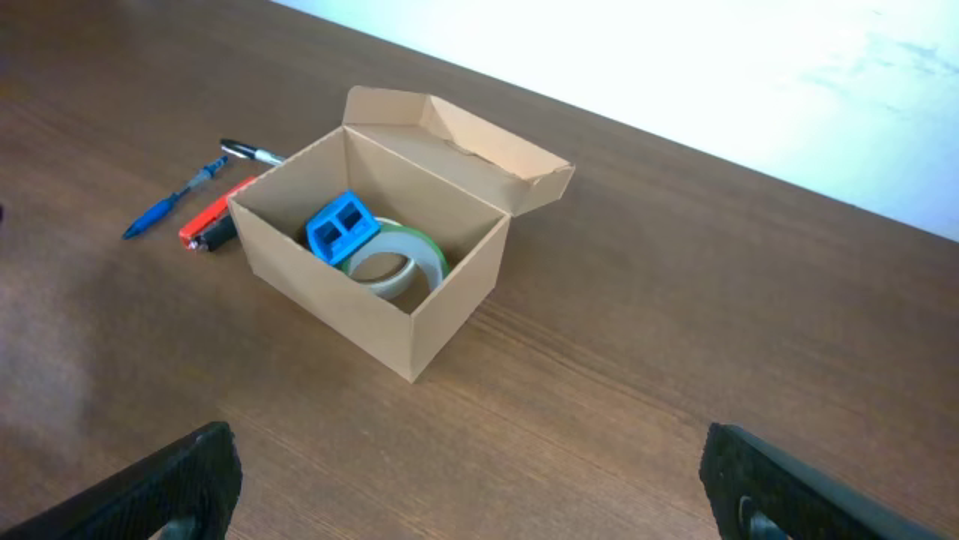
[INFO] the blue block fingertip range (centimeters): 33.2
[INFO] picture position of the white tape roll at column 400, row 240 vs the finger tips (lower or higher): higher
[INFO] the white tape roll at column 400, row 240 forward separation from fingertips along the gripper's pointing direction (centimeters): 32.2
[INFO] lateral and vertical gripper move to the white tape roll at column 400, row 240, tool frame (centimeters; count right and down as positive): -6.7, 8.3
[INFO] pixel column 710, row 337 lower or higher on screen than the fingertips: higher
